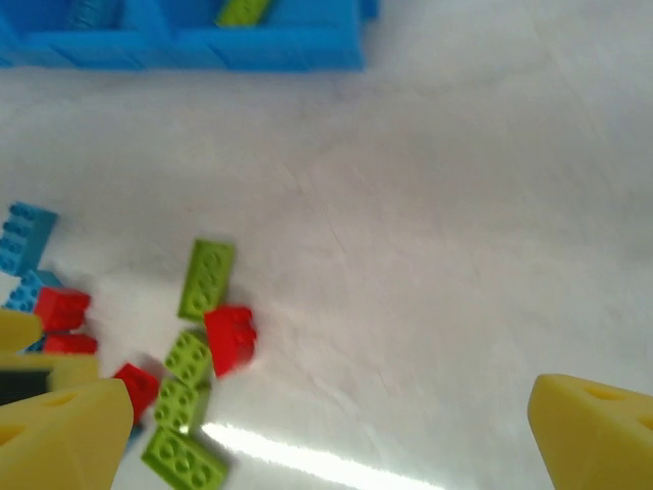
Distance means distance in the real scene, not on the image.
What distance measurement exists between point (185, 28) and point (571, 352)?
1.159 ft

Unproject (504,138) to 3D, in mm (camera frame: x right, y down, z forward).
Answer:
(127, -75, 278)

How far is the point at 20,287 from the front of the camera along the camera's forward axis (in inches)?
13.53

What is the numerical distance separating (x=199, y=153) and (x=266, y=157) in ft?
0.206

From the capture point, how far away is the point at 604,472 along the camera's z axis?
0.230 ft

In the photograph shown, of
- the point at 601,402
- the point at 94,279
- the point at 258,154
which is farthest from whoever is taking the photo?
the point at 94,279

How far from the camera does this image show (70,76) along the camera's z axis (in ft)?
1.295

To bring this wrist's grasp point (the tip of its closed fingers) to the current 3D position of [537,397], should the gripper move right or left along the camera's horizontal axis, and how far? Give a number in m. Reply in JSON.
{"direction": "right", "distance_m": 0.048}

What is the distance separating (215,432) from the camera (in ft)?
0.980

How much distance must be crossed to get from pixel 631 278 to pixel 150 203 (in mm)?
359

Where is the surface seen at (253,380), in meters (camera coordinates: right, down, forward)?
(-0.051, 0.099, 0.297)

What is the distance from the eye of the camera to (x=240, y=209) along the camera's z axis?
32.2 centimetres

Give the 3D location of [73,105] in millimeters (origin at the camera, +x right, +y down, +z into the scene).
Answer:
(-242, -137, 388)

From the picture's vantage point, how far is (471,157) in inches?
11.08

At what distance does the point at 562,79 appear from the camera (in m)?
0.274

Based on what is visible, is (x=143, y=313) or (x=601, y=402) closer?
(x=601, y=402)

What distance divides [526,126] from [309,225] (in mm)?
168

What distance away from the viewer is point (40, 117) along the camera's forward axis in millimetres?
397

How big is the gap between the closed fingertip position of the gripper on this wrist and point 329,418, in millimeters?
204

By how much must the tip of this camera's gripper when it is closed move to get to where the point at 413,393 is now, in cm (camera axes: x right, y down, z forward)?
(6.0, 6.3, 17.4)

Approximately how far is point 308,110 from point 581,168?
0.653 feet

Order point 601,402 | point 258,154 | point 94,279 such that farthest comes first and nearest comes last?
point 94,279, point 258,154, point 601,402

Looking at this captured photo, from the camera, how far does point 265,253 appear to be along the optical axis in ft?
1.019

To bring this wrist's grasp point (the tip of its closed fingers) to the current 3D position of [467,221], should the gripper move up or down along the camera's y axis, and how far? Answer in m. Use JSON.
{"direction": "up", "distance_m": 0.053}

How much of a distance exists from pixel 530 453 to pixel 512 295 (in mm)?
97

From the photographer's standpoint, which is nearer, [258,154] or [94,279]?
[258,154]

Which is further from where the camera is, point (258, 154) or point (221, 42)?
point (258, 154)
